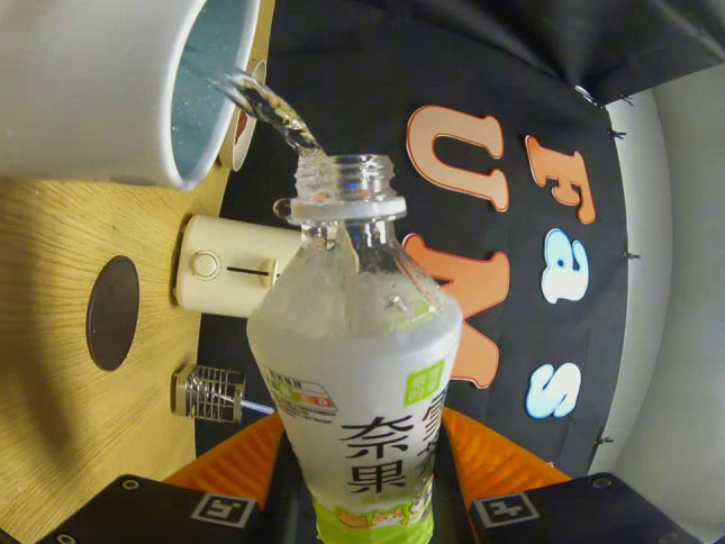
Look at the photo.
Operator: Is the cream toaster-like appliance at (230,265) more remote from the camera than the white cup at (90,76)?
A) Yes
B) No
Robot: A)
Operator: Which has more distance from the camera: the bottle at (360,363) or the dark round coaster at (112,313)?
A) the bottle
B) the dark round coaster
Robot: B)
Operator: How far is the spot at pixel (148,253) away from the dark round coaster at (112,313)?
A) 14 centimeters
B) 8 centimeters
C) 4 centimeters
Robot: B)
Operator: At what distance from the camera does the spot at pixel (500,426) appear?
A) 82 centimeters
B) 146 centimeters
Robot: A)
Operator: how far is the white cup at (90,76) from the bottle at (360,363) in real life
A) 2 centimeters
B) 4 centimeters
C) 8 centimeters
Robot: C)
